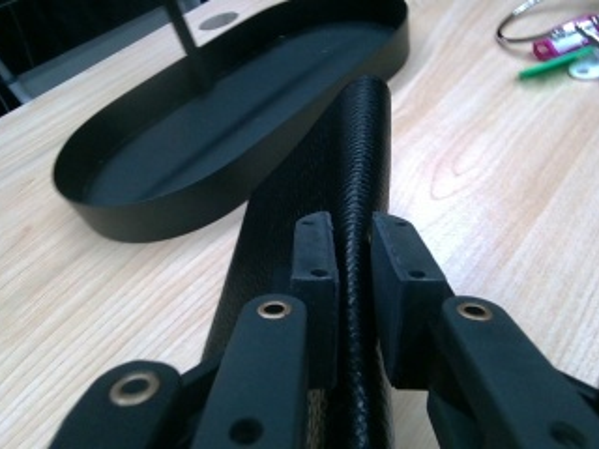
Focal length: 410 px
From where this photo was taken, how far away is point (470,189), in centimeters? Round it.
About 20 centimeters.
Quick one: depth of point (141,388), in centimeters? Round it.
Depth: 6 centimeters.
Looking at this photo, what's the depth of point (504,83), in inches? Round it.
The camera is 10 inches from point (504,83).
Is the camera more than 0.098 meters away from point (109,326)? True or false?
True.
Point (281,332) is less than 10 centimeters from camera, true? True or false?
True.
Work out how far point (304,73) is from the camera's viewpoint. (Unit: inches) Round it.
I'd say 13 inches.
